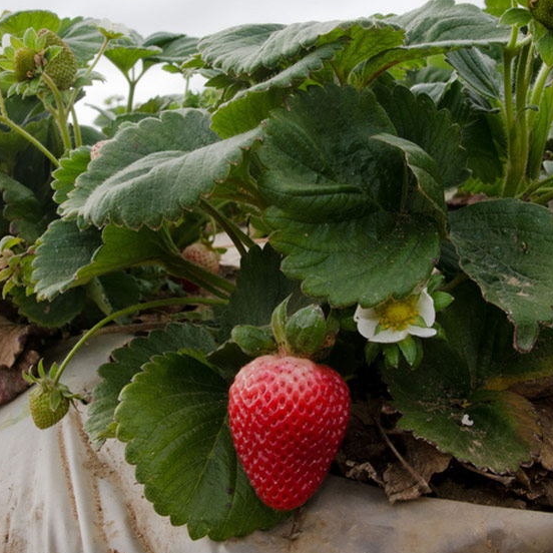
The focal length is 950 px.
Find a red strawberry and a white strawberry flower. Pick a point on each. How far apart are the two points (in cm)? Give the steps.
Red strawberry: pixel (287, 425), depth ≈ 28.6 cm
White strawberry flower: pixel (398, 319), depth ≈ 30.2 cm
Gap in the image plane ≈ 4.7 cm
Depth gap = 30.2 - 28.6 = 1.6 cm
Straight-line distance = √(gap in the image plane² + depth gap²) = √(4.7² + 1.6²) = 5.0 cm
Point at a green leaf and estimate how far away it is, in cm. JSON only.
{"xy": [344, 199], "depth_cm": 31.1}
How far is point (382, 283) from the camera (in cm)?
29.6
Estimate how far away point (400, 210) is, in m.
0.324
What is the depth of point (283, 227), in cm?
30.7
